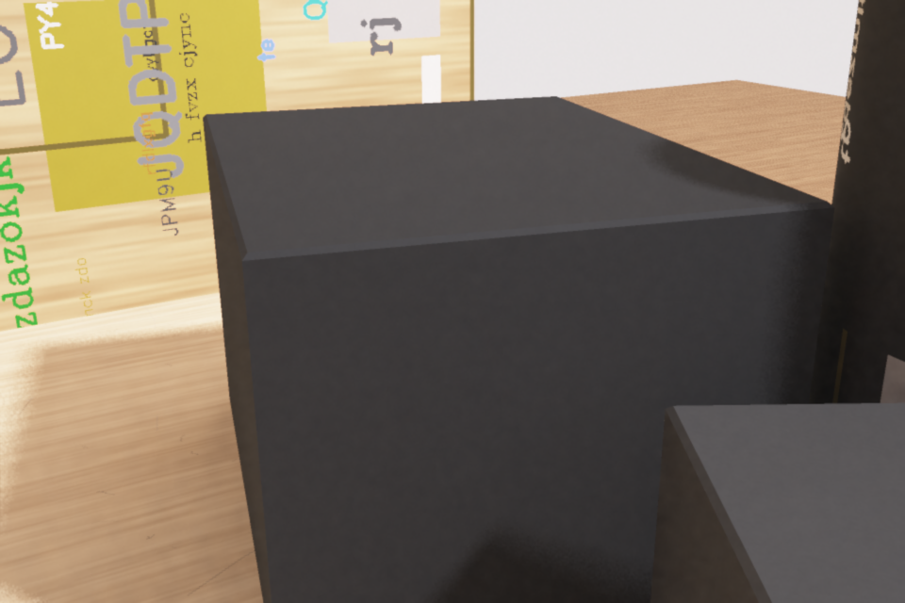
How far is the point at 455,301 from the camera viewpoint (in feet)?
0.436

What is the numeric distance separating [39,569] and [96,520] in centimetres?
1.7

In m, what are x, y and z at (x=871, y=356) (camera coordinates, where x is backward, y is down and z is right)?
(-0.154, 0.009, 0.066)

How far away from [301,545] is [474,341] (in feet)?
0.125

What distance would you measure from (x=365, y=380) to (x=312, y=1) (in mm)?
281

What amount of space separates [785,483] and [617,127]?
0.110 metres

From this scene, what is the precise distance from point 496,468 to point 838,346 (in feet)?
0.207

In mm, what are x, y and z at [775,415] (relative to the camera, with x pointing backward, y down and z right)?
(-123, 14, 41)

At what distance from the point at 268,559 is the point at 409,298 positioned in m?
0.043

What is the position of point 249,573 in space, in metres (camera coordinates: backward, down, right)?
(-0.180, 0.050, -0.037)

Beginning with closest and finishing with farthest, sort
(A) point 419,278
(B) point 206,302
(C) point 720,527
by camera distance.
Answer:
(C) point 720,527
(A) point 419,278
(B) point 206,302

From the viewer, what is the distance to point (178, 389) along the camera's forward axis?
0.254 metres

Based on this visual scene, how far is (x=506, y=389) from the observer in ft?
0.458

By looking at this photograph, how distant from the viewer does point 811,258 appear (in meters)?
0.147

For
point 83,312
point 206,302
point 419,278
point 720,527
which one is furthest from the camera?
point 83,312

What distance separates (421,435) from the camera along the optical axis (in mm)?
138

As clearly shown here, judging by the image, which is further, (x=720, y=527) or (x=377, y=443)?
(x=377, y=443)

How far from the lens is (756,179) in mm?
158

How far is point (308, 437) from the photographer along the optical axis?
0.134 m

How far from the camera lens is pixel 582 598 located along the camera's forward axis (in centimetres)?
15.7

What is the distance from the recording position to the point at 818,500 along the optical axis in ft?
0.344

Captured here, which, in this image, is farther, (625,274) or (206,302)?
(206,302)

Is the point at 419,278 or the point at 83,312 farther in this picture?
the point at 83,312
